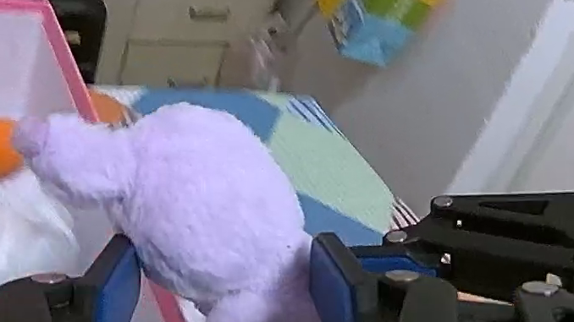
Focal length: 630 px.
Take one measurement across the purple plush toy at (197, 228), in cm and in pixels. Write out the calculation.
Real size ≈ 4.4 cm
Endpoints: (150, 278), (270, 154)
Apparent size = √((270 − 150)² + (278 − 154)²) = 173 px
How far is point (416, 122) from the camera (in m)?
1.066
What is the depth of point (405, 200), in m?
1.089
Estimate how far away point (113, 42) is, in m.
1.327
